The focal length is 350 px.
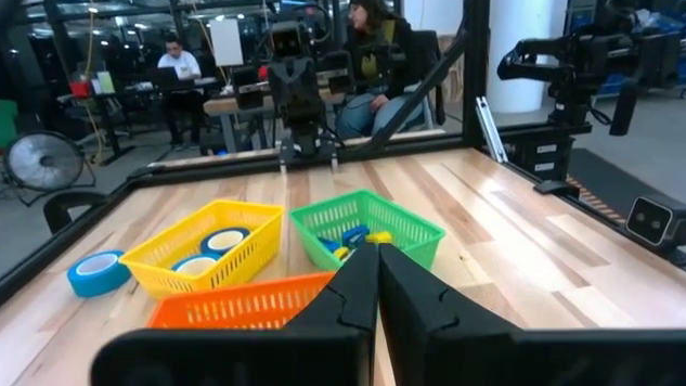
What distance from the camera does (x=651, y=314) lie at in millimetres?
296

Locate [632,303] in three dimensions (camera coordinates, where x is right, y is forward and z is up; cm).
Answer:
(26.1, 31.0, -9.9)

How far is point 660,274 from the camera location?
13.41 inches

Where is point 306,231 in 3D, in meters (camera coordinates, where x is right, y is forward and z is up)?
(-0.039, 0.373, -0.041)

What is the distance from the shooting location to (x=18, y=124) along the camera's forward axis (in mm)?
3691

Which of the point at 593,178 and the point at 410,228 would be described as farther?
the point at 593,178

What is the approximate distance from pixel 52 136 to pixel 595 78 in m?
4.001

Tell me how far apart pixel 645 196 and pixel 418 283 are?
438 millimetres

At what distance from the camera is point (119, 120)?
3.865 m

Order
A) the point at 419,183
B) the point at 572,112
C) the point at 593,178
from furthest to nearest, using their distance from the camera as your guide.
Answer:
the point at 593,178
the point at 572,112
the point at 419,183

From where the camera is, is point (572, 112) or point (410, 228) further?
point (572, 112)

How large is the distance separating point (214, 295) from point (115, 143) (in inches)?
168.36

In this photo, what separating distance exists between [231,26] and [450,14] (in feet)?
8.959

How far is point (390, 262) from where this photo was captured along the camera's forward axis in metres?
0.089

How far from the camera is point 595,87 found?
2.431 ft

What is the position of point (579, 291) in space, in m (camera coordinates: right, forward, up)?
(0.227, 0.331, -0.094)

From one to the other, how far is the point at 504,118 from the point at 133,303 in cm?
402.7

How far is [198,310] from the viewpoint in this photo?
0.290 m

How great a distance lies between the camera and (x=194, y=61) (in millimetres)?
3500

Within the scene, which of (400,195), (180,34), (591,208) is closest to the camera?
(591,208)

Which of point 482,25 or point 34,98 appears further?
point 34,98

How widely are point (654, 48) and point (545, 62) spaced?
0.258 m

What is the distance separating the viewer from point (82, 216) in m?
0.579
